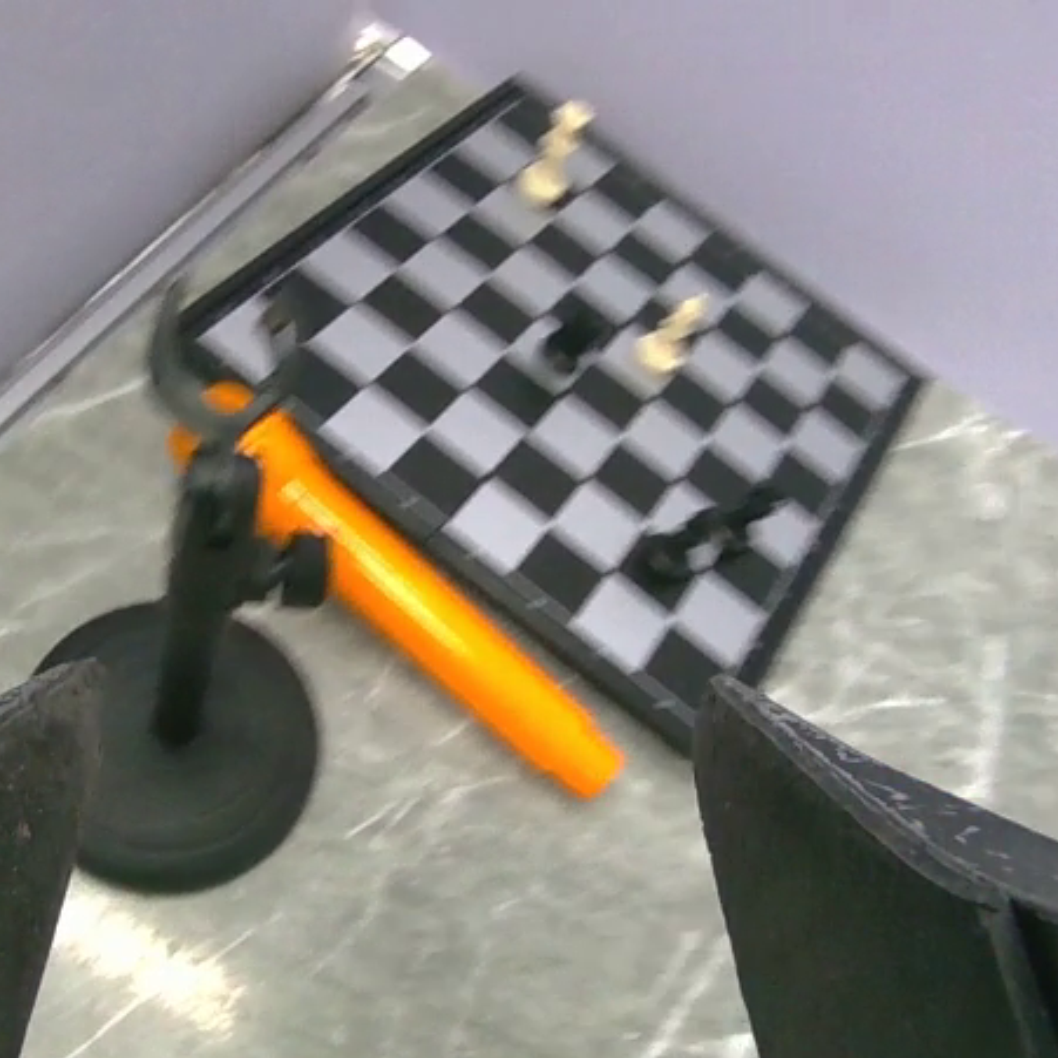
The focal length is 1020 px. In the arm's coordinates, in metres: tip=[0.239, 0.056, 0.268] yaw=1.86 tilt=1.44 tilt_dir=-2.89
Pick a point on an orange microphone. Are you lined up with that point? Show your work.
Orange microphone: at (444, 622)
Going straight down, the gripper lands at: (206, 976)
Offset right in the image ~ 0.076 m
Offset up in the image ~ 0.137 m
Image right, in the arm's axes = (cos(yaw), sin(yaw)) = (cos(1.86), sin(1.86)) = (-0.285, 0.958)
Image up, in the arm's axes = (-sin(yaw), cos(yaw)) = (-0.958, -0.285)
Move = offset right * image right + offset up * image up = 0.076 * (-0.285, 0.958) + 0.137 * (-0.958, -0.285) = (-0.153, 0.034) m
New position = tip + move = (0.239, 0.056) + (-0.153, 0.034) = (0.086, 0.090) m
Length of the move = sqrt((-0.153)**2 + 0.034**2) = 0.157 m
Lined up (within 0.02 m)? 0.157 >= 0.02, so no
